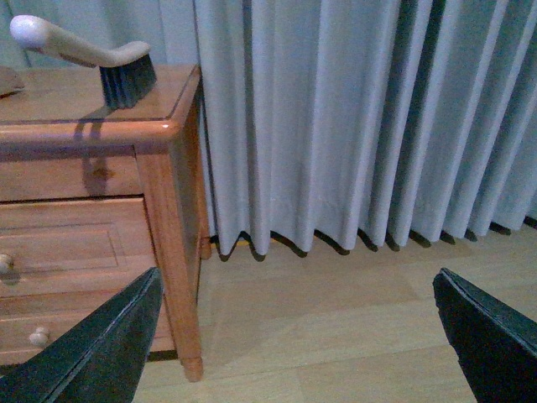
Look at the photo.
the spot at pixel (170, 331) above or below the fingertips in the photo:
below
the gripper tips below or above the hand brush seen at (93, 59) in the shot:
below
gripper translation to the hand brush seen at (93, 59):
left 199 millimeters / up 27 millimeters / forward 314 millimeters
